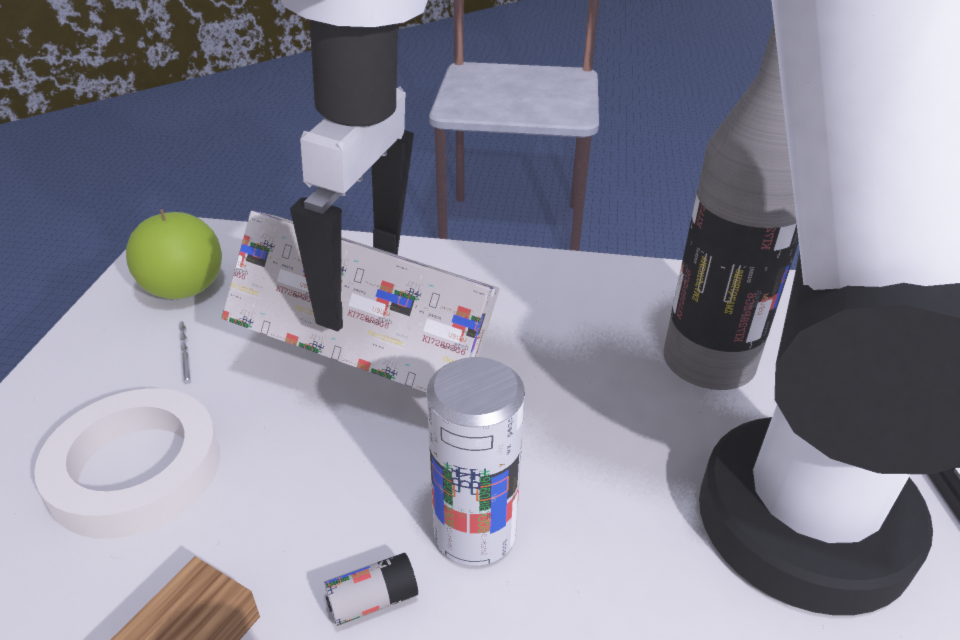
1. farther from camera: the spot at pixel (146, 56) or the spot at pixel (202, 208)? Return JSON.
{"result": "spot at pixel (146, 56)"}
2. How much further away from here is the box at (379, 305) than the battery at (371, 588)? (Unit: m) No need to be exact. Return JSON.
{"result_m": 0.1}
3. How far away from the viewer does the spot at pixel (680, 299) sit? (Unit: m) No need to be exact. Return JSON.
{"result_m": 0.6}
